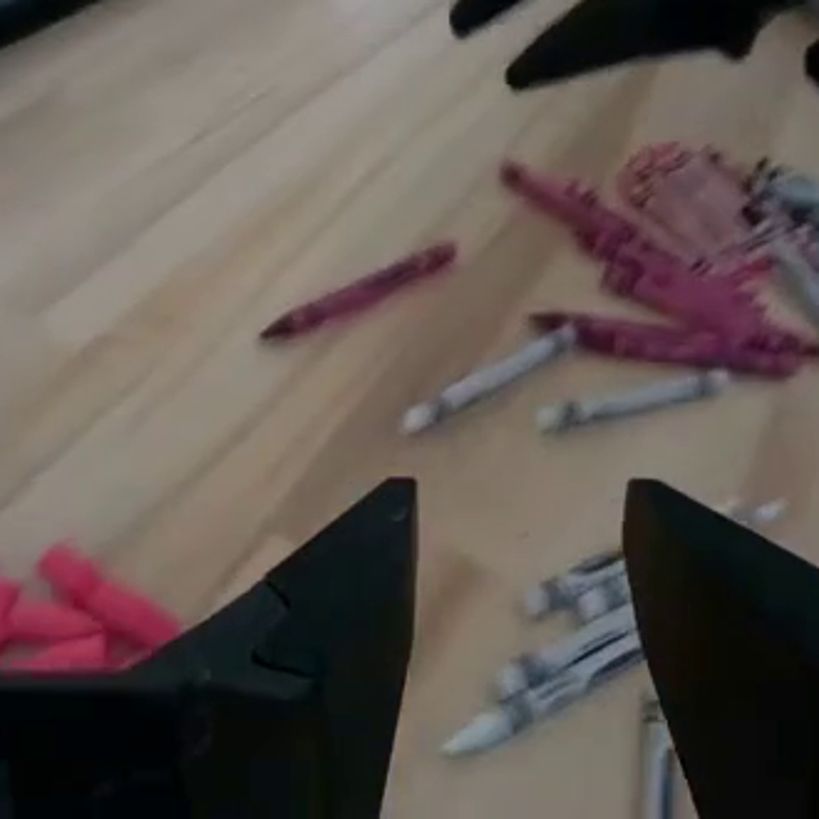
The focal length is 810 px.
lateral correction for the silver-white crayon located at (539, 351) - right
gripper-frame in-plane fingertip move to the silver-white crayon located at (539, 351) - right 2.2 cm / down 4.0 cm
